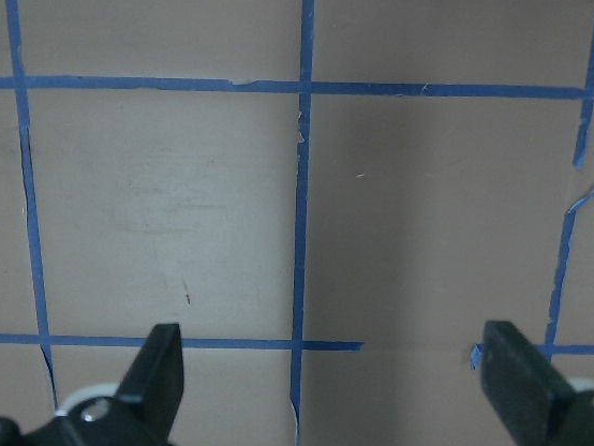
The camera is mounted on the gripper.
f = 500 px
| closest to lens, the spot at pixel <324, 412> or the spot at pixel <130, 97> | The spot at pixel <130, 97>. |
| camera range to the spot at pixel <107, 238> | 17.5 inches. |
| range the spot at pixel <582, 41> to the spot at pixel <178, 30> | 13.0 inches. |
| dist the spot at pixel <377, 214> to the spot at pixel <324, 412> | 8.0 inches. |
| point-to-point distance the spot at pixel <130, 97>–the spot at pixel <107, 238> | 4.9 inches. |
| the spot at pixel <582, 41> z-depth | 16.0 inches. |
| measured depth of the spot at pixel <466, 99> | 16.5 inches. |
